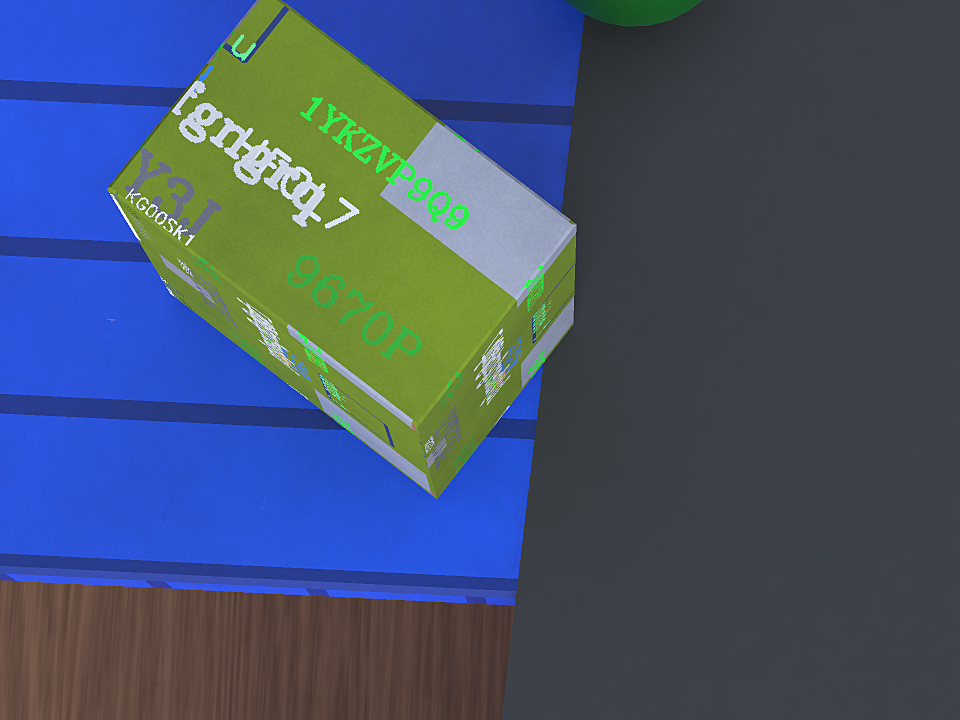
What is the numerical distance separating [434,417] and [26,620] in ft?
3.394

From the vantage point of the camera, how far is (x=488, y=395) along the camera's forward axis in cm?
109.8

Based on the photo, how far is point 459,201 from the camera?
1006 mm

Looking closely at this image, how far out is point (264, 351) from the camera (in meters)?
1.123

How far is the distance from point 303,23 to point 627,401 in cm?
20.2

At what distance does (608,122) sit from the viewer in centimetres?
118.2

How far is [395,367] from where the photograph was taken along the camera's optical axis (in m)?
1.001

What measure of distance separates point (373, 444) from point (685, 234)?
10.9 centimetres

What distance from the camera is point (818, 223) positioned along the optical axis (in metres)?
1.177

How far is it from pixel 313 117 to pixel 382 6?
0.605 feet

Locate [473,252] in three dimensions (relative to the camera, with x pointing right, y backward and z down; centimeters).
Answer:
(-0.2, -100.4, -2.6)

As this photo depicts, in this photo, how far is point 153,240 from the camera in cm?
105.0

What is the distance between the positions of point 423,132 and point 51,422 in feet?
0.689

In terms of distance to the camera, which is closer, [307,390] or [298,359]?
[298,359]

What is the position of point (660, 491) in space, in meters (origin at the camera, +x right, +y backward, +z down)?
(0.050, -1.167, 0.037)

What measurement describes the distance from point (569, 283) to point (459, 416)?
4.8 centimetres

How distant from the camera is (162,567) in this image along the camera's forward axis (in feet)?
3.832

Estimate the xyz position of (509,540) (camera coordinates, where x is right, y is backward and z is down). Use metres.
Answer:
(0.008, -1.167, 0.050)

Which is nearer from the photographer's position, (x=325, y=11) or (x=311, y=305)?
(x=311, y=305)

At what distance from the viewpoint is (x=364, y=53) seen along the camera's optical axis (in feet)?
3.893

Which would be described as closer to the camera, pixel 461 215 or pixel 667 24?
pixel 461 215
